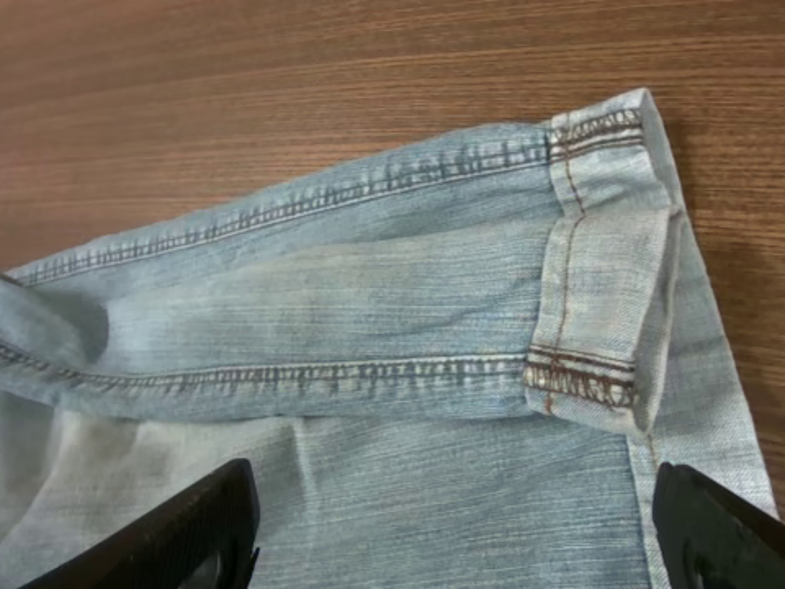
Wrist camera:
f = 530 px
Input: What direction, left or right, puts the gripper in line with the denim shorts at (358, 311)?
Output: left
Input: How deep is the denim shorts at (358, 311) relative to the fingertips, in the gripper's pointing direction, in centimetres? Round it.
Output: 10 cm
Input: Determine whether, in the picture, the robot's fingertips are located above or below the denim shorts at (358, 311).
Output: below
